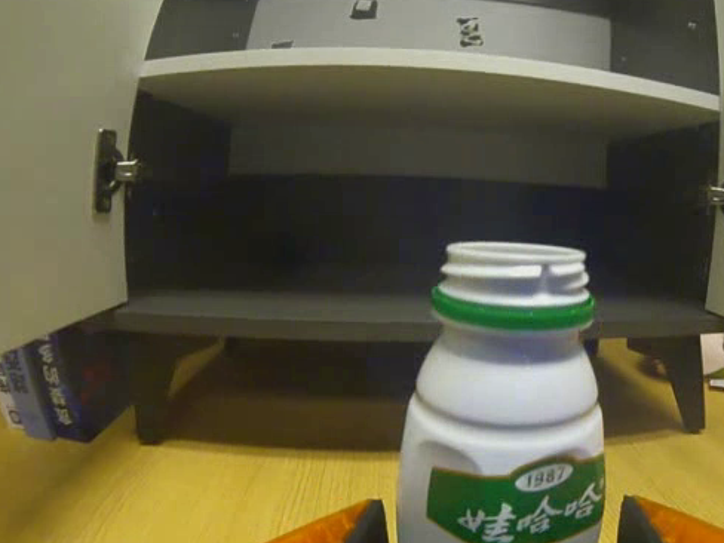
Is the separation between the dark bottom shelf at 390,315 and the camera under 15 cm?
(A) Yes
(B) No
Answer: B
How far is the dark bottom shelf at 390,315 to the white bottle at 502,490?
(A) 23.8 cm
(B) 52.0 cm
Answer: A
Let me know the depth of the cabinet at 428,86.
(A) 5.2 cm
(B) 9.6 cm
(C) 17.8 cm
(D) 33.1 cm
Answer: D
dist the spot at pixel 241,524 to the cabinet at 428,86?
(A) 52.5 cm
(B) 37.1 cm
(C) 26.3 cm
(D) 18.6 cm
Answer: B
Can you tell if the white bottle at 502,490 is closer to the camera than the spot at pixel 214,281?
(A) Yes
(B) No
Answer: A
